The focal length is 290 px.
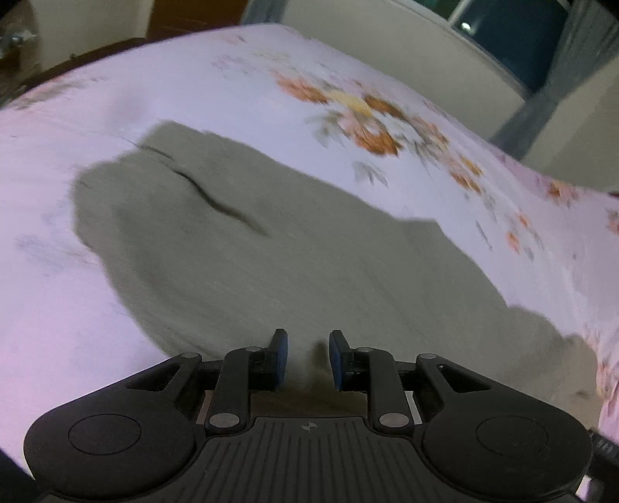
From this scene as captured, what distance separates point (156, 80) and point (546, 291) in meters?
0.779

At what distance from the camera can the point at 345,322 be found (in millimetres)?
168

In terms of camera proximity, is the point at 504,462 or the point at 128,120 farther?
the point at 128,120

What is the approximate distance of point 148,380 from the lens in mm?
77

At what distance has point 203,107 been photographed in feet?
1.026

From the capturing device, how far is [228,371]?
3.37 inches

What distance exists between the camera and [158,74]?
0.323m

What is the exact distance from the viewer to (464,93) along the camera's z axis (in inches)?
56.69

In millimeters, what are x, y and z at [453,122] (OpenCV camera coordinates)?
(572, -579, 942)

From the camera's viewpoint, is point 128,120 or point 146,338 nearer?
point 146,338

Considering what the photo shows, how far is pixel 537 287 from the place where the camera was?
0.430 meters

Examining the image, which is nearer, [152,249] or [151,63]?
[152,249]

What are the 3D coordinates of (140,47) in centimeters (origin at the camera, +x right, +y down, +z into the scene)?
(-33.2, -43.2, 36.5)

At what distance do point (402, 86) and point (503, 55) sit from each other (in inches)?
45.07

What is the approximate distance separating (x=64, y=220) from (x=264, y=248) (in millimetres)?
166

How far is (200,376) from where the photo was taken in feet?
0.290

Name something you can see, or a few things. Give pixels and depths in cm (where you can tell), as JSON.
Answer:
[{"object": "dark window", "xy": [514, 35]}, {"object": "pale pink flowered bedsheet", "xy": [193, 85], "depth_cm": 33.7}]

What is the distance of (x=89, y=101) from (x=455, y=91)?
196.1 cm
